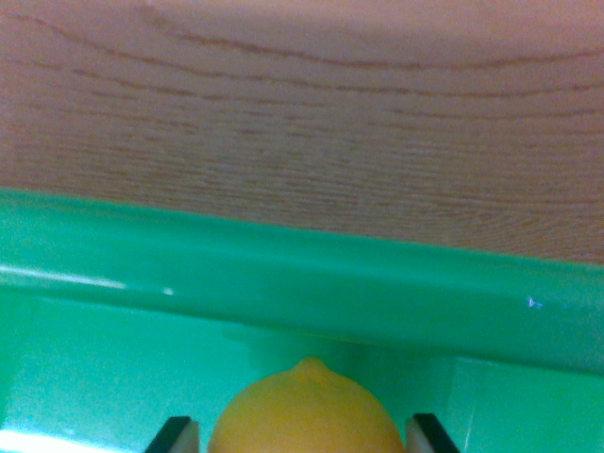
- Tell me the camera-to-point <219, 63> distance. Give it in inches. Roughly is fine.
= 8
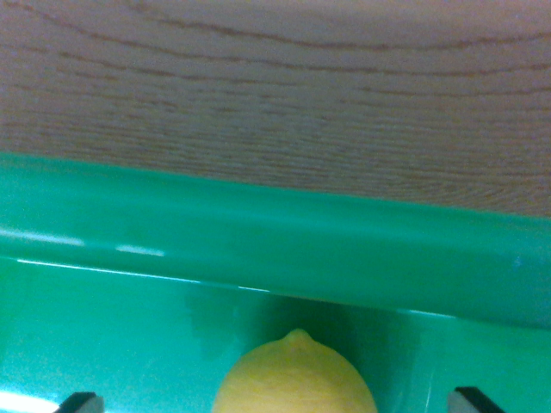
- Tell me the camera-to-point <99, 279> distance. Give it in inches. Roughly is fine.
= 8
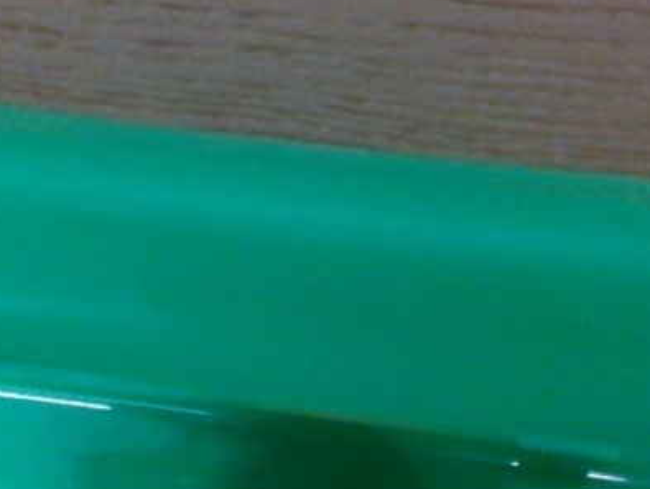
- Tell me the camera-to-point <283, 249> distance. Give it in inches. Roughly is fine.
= 7
